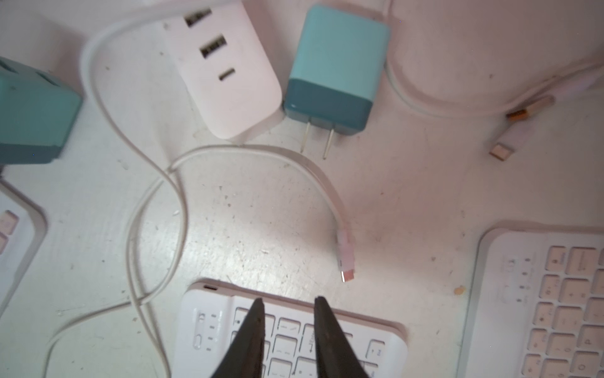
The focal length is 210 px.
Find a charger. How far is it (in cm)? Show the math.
Location: (340, 55)
Opposite edges: (291, 72), (374, 96)
Apparent size = sqrt((374 - 291)^2 + (96 - 72)^2) = 86 px
Physical size: about 4.1 cm
Distance = focal length * physical size / apparent size = 210 * 4.1 / 86 = 10.0 cm
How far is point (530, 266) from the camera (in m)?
0.125
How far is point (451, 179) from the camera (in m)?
0.126
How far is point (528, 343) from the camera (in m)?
0.133
